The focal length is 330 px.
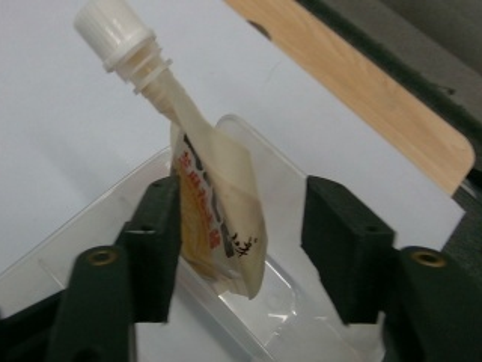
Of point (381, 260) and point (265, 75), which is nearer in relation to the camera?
point (381, 260)

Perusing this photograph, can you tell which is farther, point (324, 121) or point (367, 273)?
point (324, 121)

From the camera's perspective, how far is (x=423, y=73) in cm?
126.4

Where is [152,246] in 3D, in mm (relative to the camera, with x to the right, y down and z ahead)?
(-19, 14, 69)

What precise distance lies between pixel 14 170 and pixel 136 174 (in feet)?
0.352

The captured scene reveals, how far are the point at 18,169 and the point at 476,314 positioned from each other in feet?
0.849

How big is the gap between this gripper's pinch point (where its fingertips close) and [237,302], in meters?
0.130

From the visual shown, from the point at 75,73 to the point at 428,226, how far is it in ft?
1.039

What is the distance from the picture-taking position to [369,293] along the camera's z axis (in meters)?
0.077

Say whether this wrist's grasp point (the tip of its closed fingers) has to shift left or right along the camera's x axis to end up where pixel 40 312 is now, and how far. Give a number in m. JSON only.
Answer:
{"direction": "left", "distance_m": 0.038}

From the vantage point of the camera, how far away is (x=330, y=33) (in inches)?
14.48

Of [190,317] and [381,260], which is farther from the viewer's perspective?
[190,317]

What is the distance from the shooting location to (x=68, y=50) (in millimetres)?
267

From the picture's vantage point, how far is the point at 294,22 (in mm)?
364

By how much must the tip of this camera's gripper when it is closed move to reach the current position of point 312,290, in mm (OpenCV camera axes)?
(49, 69, 119)

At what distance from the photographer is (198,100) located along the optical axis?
275 mm

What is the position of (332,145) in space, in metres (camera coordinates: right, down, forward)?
(0.078, -0.031, 0.289)

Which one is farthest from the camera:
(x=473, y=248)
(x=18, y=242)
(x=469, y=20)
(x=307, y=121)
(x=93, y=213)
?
(x=469, y=20)

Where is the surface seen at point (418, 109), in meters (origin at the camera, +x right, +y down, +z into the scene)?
(0.182, -0.074, 0.352)

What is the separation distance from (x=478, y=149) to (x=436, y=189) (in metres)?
1.094

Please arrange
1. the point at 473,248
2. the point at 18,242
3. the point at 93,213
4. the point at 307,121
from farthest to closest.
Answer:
the point at 473,248 → the point at 307,121 → the point at 18,242 → the point at 93,213

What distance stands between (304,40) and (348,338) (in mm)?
289

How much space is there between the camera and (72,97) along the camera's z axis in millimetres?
251

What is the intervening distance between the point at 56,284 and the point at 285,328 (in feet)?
0.484

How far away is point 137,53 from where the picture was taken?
9.3 centimetres

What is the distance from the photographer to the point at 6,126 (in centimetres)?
23.1

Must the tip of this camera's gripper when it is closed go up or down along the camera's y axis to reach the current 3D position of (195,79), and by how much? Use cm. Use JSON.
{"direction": "up", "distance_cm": 9.5}
